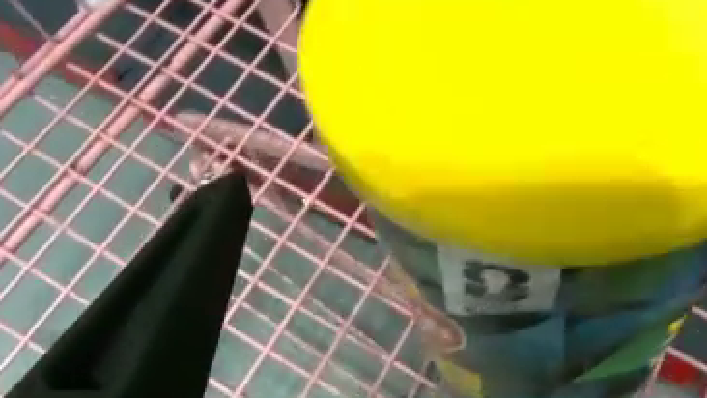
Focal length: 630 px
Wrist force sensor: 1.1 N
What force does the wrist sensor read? 1.1 N
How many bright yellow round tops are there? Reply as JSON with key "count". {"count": 1}
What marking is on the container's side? A dark symbol on a whitish patch
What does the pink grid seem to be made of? It seems to be made of coated metal wire.
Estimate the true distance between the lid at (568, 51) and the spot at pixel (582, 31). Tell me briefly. Looks like 0.003m.
